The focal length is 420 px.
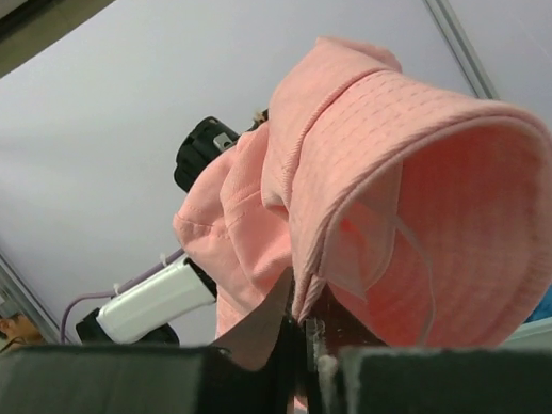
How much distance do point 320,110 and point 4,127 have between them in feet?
3.210

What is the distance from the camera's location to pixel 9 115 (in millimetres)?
904

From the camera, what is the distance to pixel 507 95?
0.775m

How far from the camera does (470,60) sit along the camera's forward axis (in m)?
0.804

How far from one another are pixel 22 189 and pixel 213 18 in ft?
1.757

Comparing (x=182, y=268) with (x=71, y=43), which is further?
(x=71, y=43)

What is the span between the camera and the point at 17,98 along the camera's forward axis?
90.0 cm

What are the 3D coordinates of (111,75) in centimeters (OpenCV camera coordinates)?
(-33.5, -26.9, 88.3)

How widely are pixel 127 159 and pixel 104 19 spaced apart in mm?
282

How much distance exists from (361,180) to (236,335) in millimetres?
44

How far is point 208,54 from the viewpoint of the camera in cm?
86.3

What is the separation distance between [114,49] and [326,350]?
3.068 feet

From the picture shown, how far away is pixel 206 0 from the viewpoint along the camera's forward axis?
852 millimetres

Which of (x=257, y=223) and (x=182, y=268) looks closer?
(x=257, y=223)

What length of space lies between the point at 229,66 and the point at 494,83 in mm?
527

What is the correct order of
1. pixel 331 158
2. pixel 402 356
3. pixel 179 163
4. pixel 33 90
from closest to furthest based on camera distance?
1. pixel 402 356
2. pixel 331 158
3. pixel 179 163
4. pixel 33 90

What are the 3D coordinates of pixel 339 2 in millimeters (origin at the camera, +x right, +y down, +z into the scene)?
(126, -404, 829)

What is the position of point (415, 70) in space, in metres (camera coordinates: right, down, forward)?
(0.281, -0.274, 0.830)

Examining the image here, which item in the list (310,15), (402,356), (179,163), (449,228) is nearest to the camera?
(402,356)

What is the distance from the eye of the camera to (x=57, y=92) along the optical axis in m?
0.894

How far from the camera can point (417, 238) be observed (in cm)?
17.1

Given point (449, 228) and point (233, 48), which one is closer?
point (449, 228)

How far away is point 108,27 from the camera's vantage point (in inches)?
34.43
